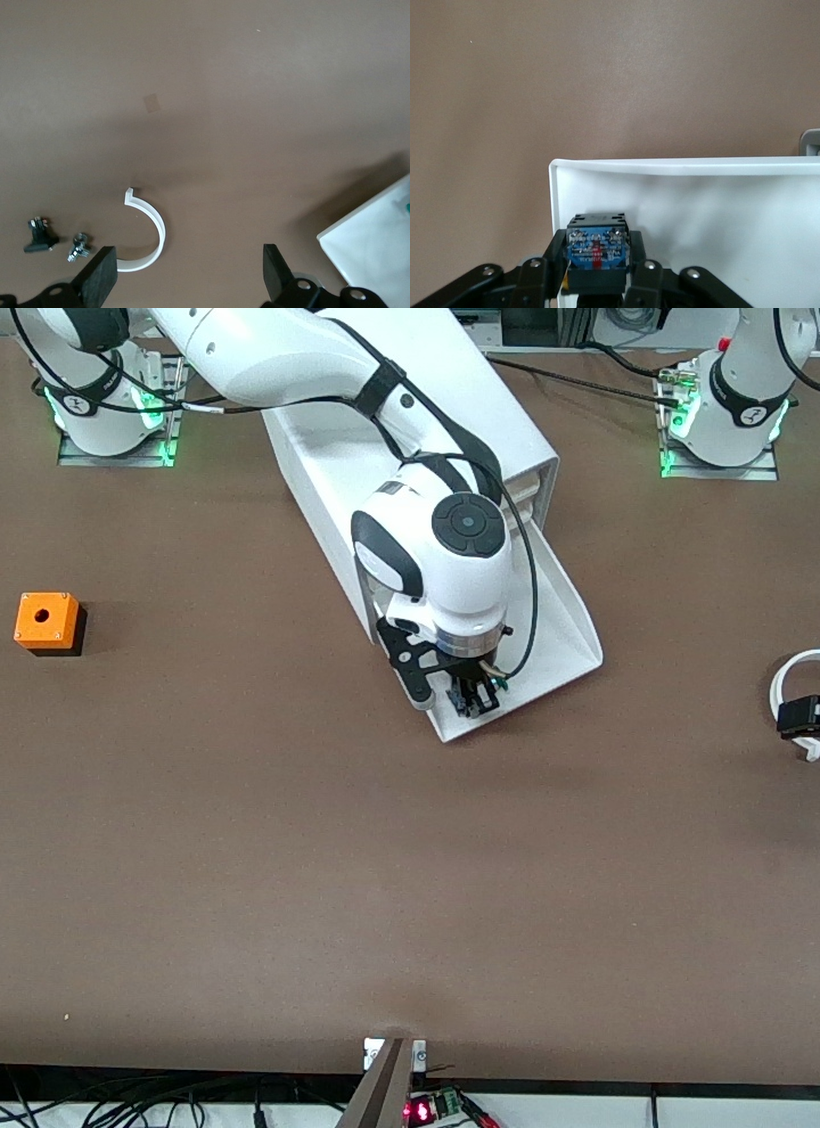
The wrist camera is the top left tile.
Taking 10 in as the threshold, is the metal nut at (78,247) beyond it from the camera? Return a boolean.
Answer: true
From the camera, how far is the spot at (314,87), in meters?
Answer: 0.428 m
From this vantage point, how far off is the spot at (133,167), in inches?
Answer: 18.3 in
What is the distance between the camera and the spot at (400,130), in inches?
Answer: 17.7 in
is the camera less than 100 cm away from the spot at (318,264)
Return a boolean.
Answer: true
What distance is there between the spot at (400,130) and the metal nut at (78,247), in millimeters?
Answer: 655 mm
